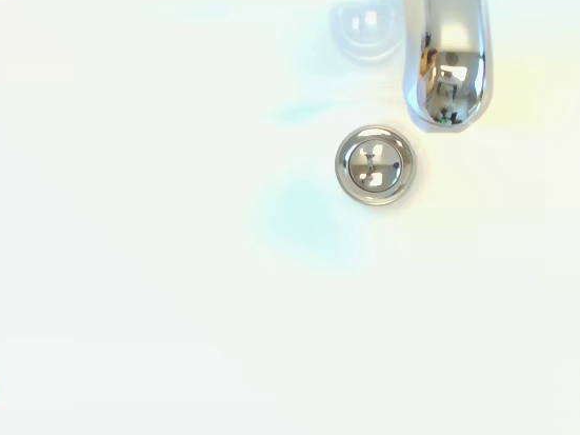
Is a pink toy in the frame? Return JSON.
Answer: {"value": false}
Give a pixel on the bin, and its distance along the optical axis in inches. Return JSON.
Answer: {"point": null, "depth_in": null}
